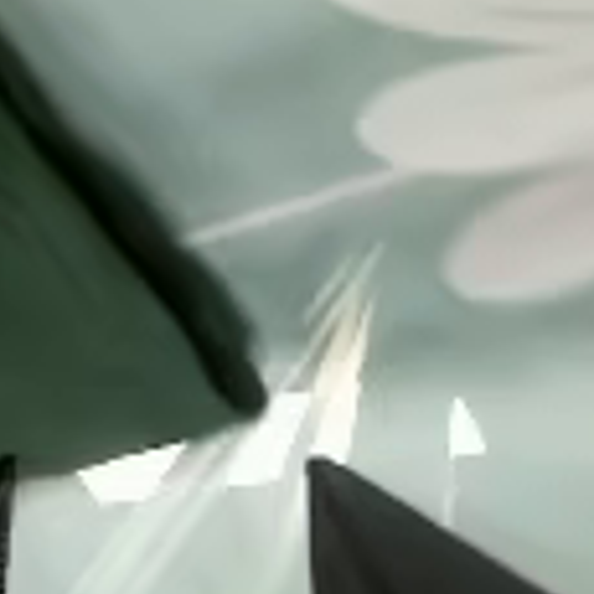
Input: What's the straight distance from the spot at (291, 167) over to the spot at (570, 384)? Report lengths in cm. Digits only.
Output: 5.0
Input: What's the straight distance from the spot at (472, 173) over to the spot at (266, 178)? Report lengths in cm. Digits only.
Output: 3.1
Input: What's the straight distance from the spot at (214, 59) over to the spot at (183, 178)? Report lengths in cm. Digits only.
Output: 2.3
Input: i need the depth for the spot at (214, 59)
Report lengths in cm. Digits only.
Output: 16.5
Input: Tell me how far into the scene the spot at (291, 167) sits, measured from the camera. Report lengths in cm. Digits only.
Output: 17.2
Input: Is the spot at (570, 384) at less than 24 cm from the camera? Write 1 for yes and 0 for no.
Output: 1
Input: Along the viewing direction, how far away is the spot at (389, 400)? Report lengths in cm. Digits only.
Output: 19.2
